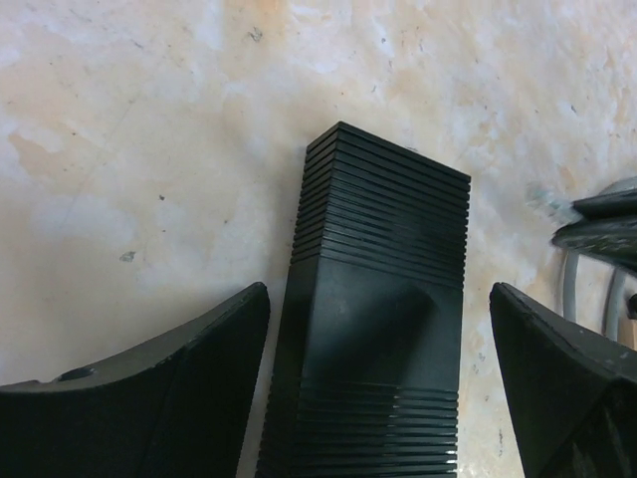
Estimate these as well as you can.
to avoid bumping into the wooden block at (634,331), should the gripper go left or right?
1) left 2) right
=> 1) left
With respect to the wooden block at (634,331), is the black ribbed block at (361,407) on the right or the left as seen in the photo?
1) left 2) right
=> 1) left
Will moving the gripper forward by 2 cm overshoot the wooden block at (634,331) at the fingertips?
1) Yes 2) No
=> 2) No
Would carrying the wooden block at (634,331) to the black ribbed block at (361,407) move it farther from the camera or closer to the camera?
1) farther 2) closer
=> 2) closer
